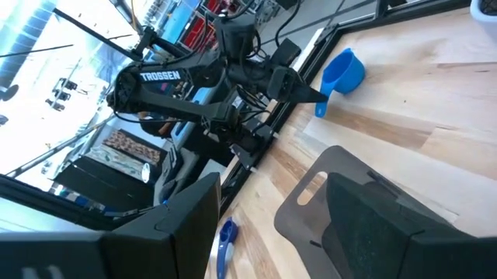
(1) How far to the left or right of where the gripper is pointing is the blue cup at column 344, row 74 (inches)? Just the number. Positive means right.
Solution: +6.4
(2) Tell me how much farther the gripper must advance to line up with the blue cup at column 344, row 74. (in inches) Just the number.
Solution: 15.3
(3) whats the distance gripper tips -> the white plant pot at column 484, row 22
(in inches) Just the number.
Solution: 11.5
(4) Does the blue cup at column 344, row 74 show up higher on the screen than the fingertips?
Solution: yes
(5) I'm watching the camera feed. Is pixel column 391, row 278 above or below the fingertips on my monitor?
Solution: below
